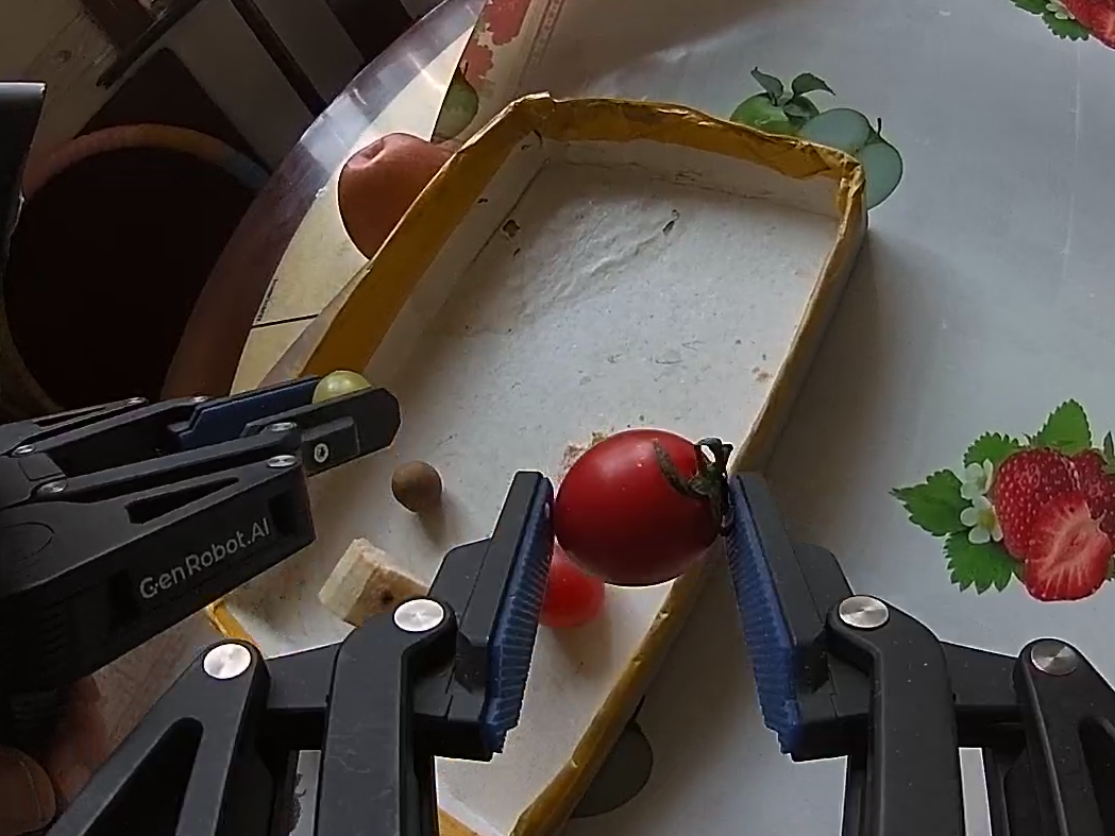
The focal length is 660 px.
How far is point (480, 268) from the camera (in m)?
0.330
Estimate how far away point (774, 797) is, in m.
0.167
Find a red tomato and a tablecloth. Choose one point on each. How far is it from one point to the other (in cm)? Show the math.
Red tomato: pixel (637, 507), depth ≈ 11.1 cm
Tablecloth: pixel (989, 101), depth ≈ 26.7 cm
Offset across the image ≈ 21.8 cm
Depth offset = 26.7 - 11.1 = 15.6 cm
Total distance = √(offset across the image² + depth offset²) = √(21.8² + 15.6²) = 26.8 cm
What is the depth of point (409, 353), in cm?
31.3
